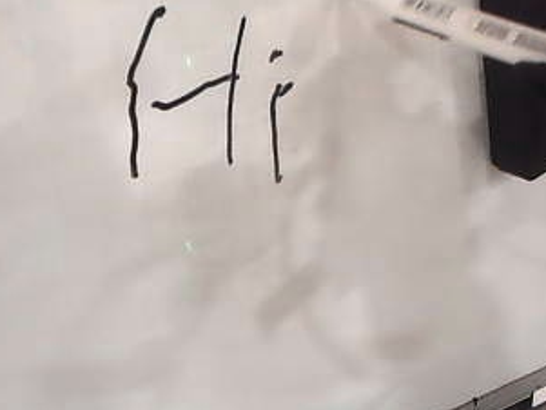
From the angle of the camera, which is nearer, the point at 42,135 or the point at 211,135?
the point at 42,135

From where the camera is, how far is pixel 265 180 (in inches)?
15.25

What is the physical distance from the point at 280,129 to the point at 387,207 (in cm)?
9.2

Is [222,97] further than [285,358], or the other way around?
[285,358]

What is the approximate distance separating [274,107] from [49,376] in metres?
0.15

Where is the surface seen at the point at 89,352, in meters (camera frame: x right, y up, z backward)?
(-0.081, -0.066, -0.368)

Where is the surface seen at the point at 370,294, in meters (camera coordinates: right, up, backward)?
(0.055, -0.051, -0.463)

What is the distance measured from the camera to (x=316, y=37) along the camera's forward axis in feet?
1.22

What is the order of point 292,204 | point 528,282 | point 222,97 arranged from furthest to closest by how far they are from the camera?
point 528,282, point 292,204, point 222,97

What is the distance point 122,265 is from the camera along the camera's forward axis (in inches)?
14.17

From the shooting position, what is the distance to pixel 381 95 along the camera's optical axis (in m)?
0.41

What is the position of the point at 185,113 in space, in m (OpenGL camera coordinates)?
(-0.037, 0.039, -0.348)

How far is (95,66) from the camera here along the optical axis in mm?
317

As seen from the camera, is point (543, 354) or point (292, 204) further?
point (543, 354)

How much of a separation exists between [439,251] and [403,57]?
13.0cm

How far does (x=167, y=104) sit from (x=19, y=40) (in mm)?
68

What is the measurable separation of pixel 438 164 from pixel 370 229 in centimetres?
5.4

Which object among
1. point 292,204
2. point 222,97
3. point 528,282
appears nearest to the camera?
point 222,97

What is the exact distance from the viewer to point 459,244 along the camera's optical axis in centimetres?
49.2

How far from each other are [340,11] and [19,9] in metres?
0.15

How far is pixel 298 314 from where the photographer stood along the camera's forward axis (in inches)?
17.14

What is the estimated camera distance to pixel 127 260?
0.36 m

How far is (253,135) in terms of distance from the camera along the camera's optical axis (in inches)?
14.70
